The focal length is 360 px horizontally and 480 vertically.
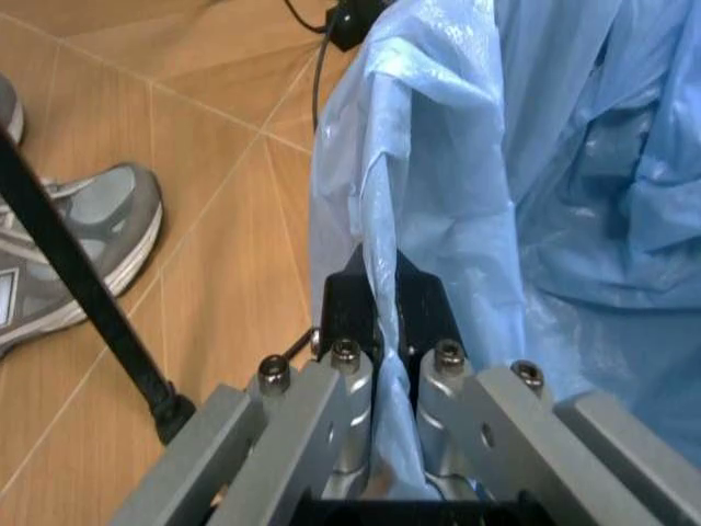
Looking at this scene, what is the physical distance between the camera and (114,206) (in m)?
0.358

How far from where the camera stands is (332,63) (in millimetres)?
527

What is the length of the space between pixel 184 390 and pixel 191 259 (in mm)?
108

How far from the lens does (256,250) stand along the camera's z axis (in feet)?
1.268

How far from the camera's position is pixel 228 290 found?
1.201 feet

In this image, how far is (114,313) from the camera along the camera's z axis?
20.8 centimetres

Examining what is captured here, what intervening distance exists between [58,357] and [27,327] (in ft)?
0.114

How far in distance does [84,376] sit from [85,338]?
1.27 inches

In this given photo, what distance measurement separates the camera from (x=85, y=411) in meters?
0.320

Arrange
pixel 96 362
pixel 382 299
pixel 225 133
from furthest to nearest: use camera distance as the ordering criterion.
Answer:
pixel 225 133
pixel 96 362
pixel 382 299

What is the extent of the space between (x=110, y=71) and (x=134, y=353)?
441mm

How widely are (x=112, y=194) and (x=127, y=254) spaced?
48 mm

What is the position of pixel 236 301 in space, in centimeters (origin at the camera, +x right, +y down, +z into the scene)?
(-11.4, 2.7, 36.1)

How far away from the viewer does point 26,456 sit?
0.997ft

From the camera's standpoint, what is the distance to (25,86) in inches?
19.82

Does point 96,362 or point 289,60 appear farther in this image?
point 289,60

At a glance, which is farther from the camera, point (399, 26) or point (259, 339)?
point (259, 339)

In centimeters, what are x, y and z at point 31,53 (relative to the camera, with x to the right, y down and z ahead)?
(-48.3, -24.4, 53.6)

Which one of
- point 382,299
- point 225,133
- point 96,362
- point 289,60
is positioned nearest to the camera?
point 382,299

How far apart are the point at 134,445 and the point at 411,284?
30.5 cm

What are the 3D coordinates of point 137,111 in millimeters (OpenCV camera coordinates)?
(-288, -159, 481)

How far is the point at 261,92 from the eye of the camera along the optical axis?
497 mm

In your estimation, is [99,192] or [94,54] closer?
[99,192]
